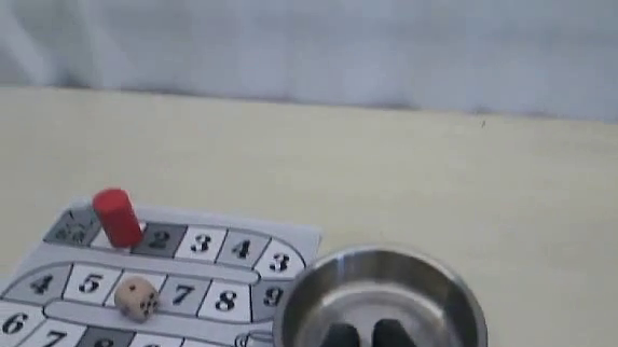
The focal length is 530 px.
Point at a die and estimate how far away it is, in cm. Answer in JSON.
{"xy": [135, 293], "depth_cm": 48.7}
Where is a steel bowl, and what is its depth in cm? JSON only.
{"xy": [358, 286], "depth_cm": 52.3}
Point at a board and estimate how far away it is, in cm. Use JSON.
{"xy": [221, 272], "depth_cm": 54.2}
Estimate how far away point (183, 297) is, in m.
0.520
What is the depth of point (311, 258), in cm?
55.4
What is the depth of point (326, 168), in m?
0.653
